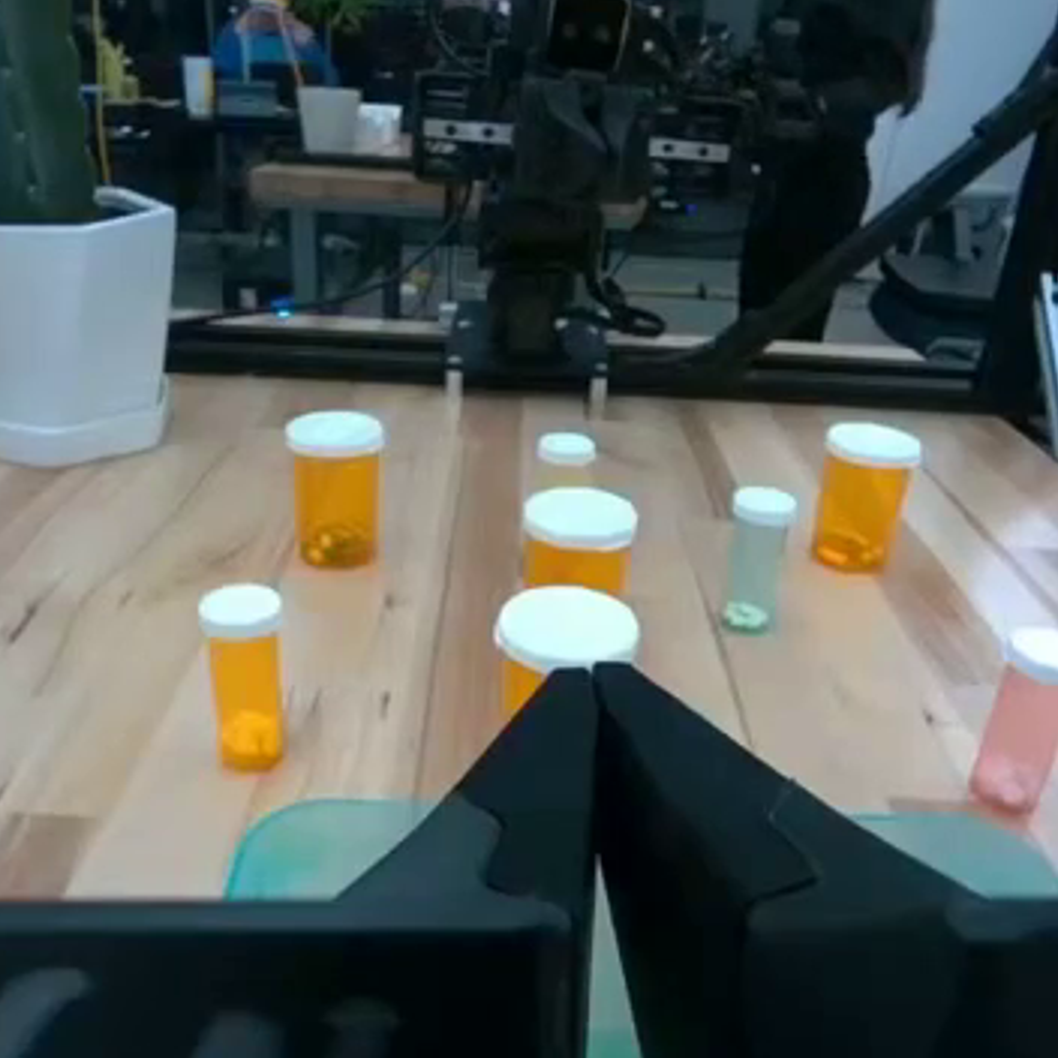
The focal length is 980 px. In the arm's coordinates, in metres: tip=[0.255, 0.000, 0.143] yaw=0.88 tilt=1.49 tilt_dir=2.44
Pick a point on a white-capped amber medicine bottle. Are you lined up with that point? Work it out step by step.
White-capped amber medicine bottle: at (241, 605)
Spot straight below the gripper: below the picture
Error right in the picture ~ -0.089 m
Error up in the picture ~ 0.192 m
Picture right, in the arm's axes = (cos(yaw), sin(yaw)) = (cos(0.88), sin(0.88)) = (0.637, 0.771)
Picture up, in the arm's axes = (-sin(yaw), cos(yaw)) = (-0.771, 0.637)
Move = error right * picture right + error up * picture up = -0.089 * (0.637, 0.771) + 0.192 * (-0.771, 0.637) = (-0.205, 0.054) m
Goal = tip + move = (0.255, 0.000) + (-0.205, 0.054) = (0.050, 0.054) m
Length of the move = sqrt((-0.205)**2 + 0.054**2) = 0.212 m
Lined up (within 0.02 m)? 0.212 >= 0.02, so no
